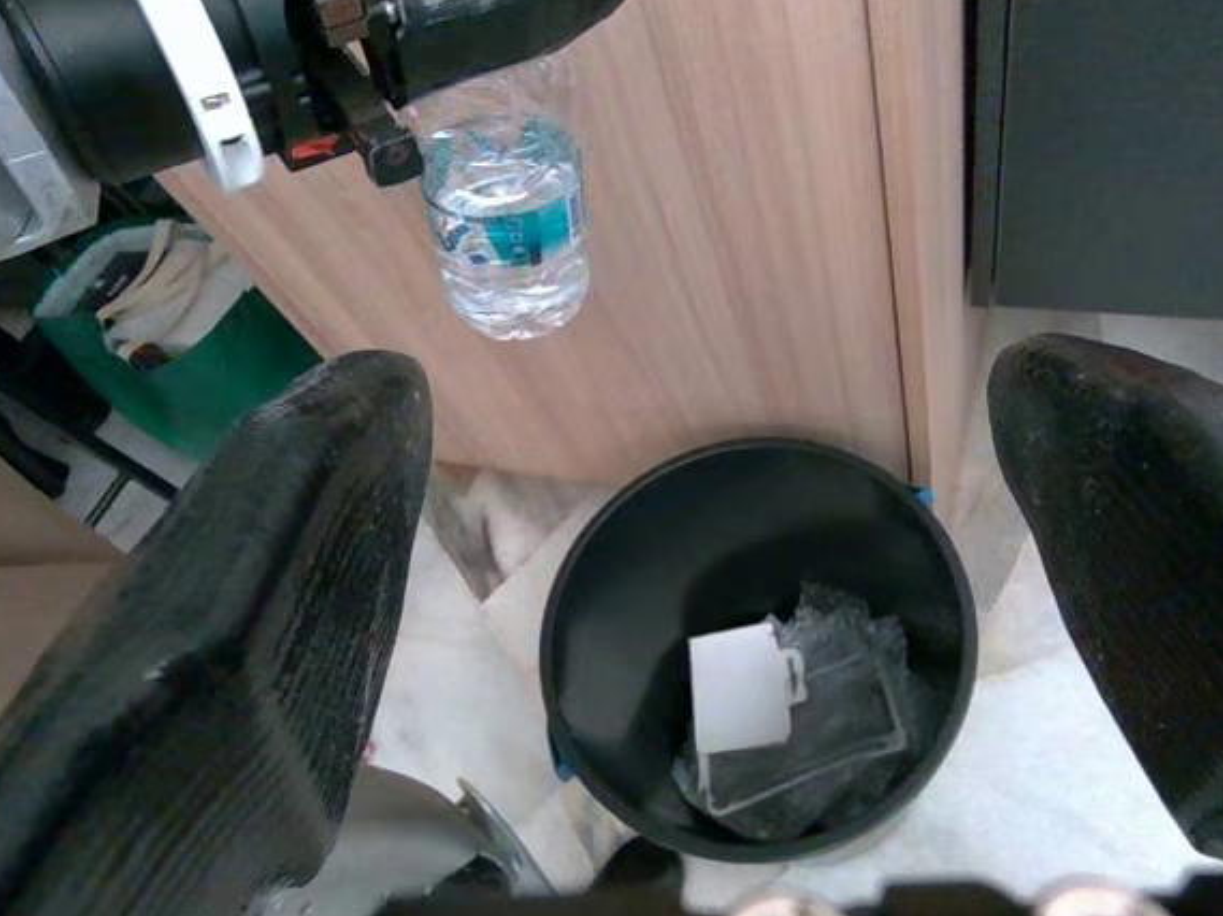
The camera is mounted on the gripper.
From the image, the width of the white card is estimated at 8 cm.
